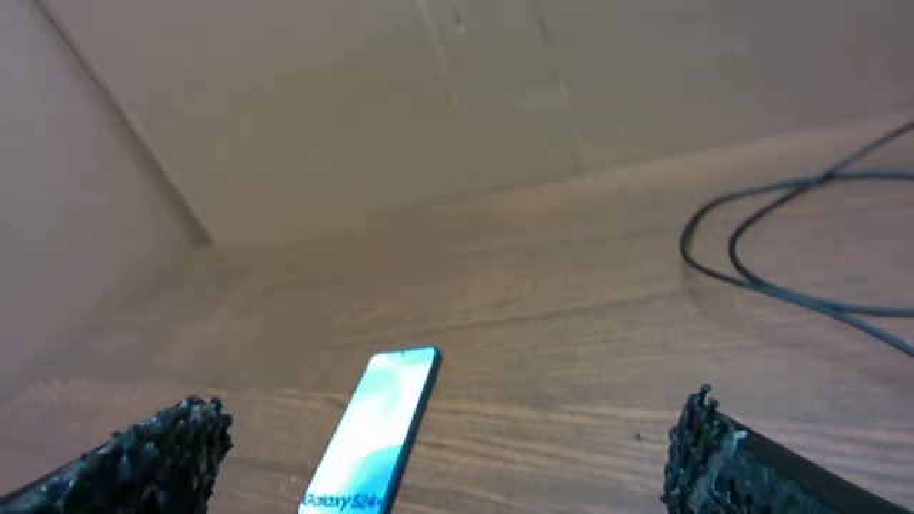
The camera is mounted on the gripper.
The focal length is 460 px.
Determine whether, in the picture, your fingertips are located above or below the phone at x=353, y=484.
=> Above.
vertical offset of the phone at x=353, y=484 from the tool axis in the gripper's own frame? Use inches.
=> Down 8.6 inches.
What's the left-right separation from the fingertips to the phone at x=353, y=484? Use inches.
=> Left 2.9 inches.
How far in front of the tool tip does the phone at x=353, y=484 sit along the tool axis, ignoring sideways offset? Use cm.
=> ~16.2 centimeters.
